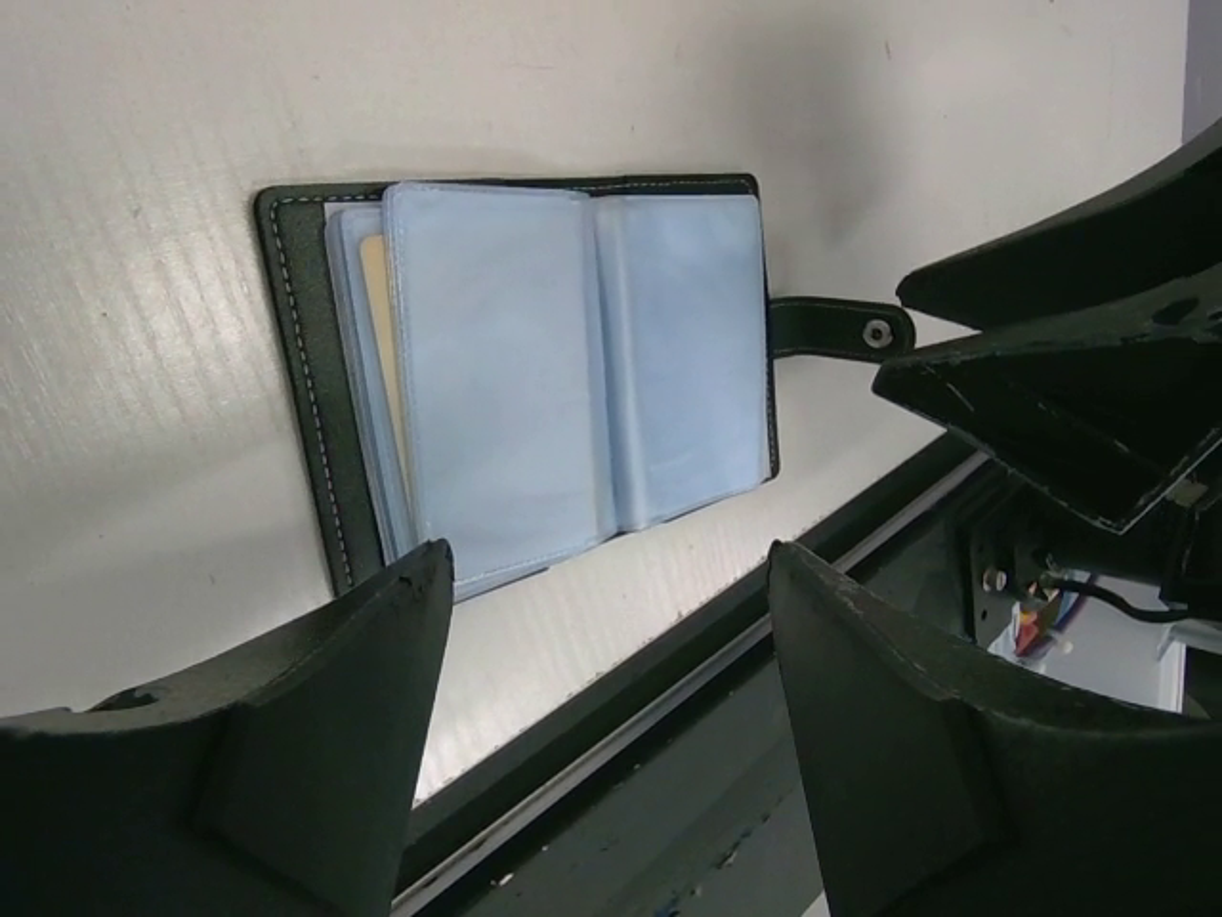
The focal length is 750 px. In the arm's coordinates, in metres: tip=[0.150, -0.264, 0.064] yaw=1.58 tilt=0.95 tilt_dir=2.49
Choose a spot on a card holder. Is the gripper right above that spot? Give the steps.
Card holder: at (291, 211)
Where the gripper would land: (486, 513)
Gap right in the picture ≈ -0.038 m
Gap up in the picture ≈ 0.068 m
Picture right, in the arm's axes = (cos(yaw), sin(yaw)) = (cos(1.58), sin(1.58)) = (-0.009, 1.000)
Picture up, in the arm's axes = (-sin(yaw), cos(yaw)) = (-1.000, -0.009)
Move = gap right * picture right + gap up * picture up = -0.038 * (-0.009, 1.000) + 0.068 * (-1.000, -0.009) = (-0.068, -0.039) m
Goal = tip + move = (0.150, -0.264) + (-0.068, -0.039) = (0.082, -0.303) m
Distance to move = sqrt((-0.068)^2 + (-0.039)^2) = 0.078 m
Lined up (within 0.02 m)? 0.078 >= 0.02, so no
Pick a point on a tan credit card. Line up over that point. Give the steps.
Tan credit card: at (375, 247)
Where the gripper would land: (486, 513)
Gap right in the picture ≈ -0.023 m
Gap up in the picture ≈ 0.061 m
Picture right, in the arm's axes = (cos(yaw), sin(yaw)) = (cos(1.58), sin(1.58)) = (-0.009, 1.000)
Picture up, in the arm's axes = (-sin(yaw), cos(yaw)) = (-1.000, -0.009)
Move = gap right * picture right + gap up * picture up = -0.023 * (-0.009, 1.000) + 0.061 * (-1.000, -0.009) = (-0.061, -0.024) m
Goal = tip + move = (0.150, -0.264) + (-0.061, -0.024) = (0.089, -0.288) m
Distance to move = sqrt((-0.061)^2 + (-0.024)^2) = 0.066 m
Lined up already (within 0.02 m)? 0.066 >= 0.02, so no
